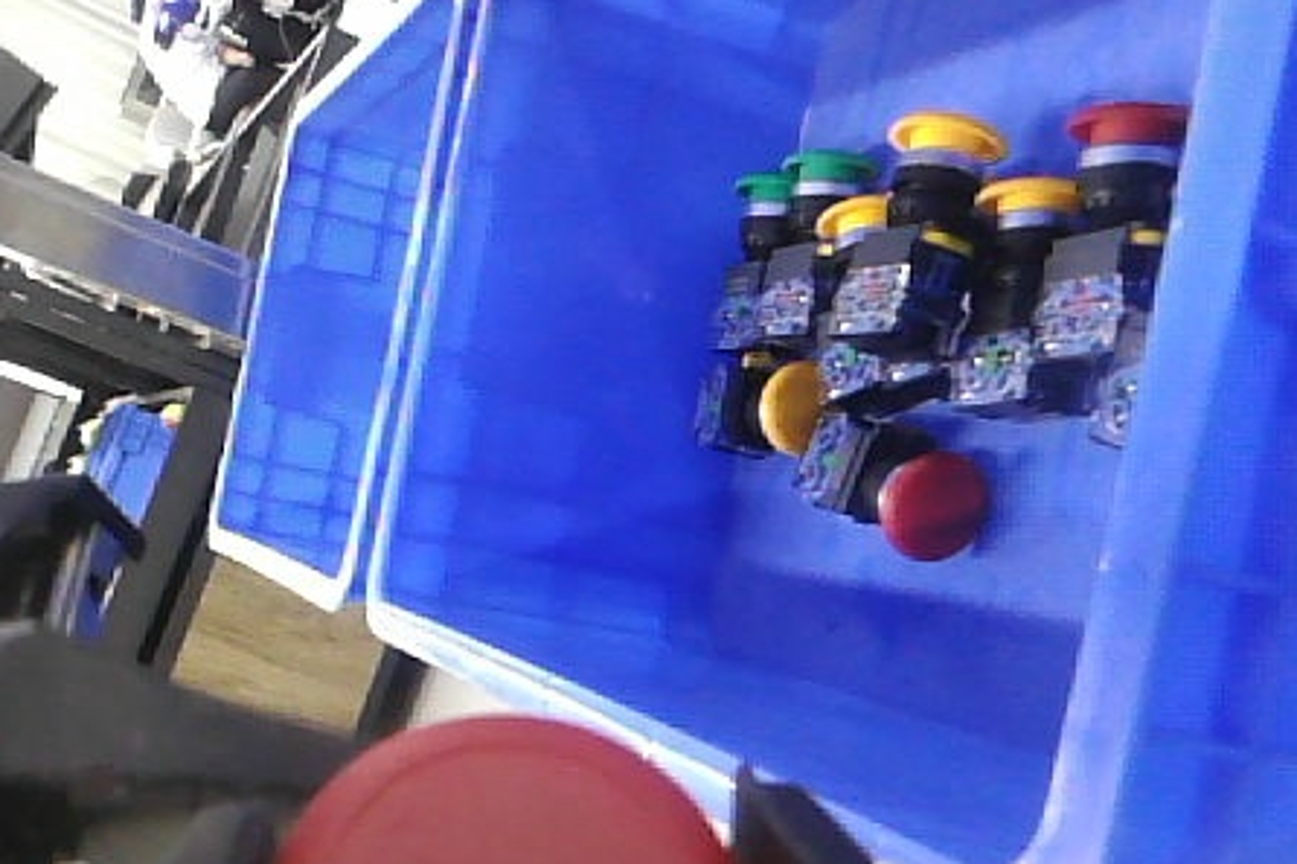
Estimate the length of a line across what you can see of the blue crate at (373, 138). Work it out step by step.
True size ≈ 32.1 cm
Edge pixels: (280, 579), (394, 27)
Size in pixels = √((394 - 280)² + (579 - 27)²) = 564 px
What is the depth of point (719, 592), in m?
0.651
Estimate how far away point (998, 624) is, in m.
0.474
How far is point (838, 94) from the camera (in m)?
0.615
